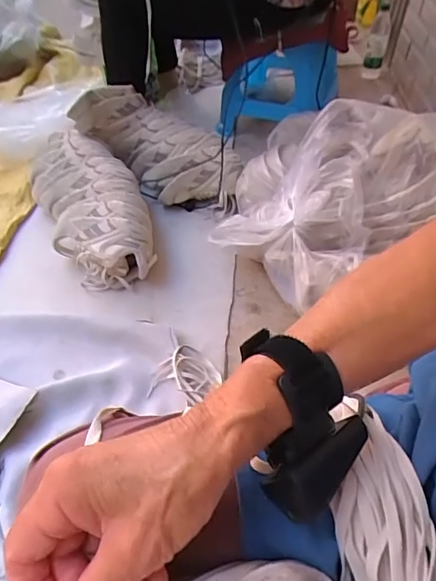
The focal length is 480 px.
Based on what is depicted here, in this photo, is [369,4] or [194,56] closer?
[194,56]

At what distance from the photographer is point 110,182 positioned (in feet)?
3.375

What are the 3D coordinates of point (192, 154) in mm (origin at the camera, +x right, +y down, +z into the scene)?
(-61, -326, 1143)

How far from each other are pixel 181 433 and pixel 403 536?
0.510 feet

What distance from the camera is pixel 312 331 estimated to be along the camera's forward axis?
0.866ft

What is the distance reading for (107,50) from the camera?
1.320 meters

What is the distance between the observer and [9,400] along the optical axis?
30.47 inches

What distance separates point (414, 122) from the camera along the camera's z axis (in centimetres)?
84.6

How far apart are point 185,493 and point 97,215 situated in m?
0.851

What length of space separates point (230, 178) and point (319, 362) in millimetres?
980

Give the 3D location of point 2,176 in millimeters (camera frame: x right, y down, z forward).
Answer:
(-594, -313, 1312)

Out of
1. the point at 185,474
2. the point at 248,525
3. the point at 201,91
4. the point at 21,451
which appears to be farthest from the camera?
the point at 201,91

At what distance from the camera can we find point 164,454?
0.219 meters

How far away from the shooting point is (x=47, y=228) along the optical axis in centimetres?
113.2

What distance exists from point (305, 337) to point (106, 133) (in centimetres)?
109.7

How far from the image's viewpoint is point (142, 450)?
0.223 metres

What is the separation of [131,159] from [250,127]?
426 millimetres

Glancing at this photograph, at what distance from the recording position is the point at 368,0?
2173 millimetres

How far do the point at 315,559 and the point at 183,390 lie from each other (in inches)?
20.98

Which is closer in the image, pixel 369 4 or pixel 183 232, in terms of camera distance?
pixel 183 232

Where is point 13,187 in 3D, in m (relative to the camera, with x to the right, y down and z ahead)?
(-0.543, -0.275, 1.267)

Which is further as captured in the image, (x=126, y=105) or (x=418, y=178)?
(x=126, y=105)

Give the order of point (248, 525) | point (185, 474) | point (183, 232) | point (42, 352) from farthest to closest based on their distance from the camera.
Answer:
1. point (183, 232)
2. point (42, 352)
3. point (248, 525)
4. point (185, 474)
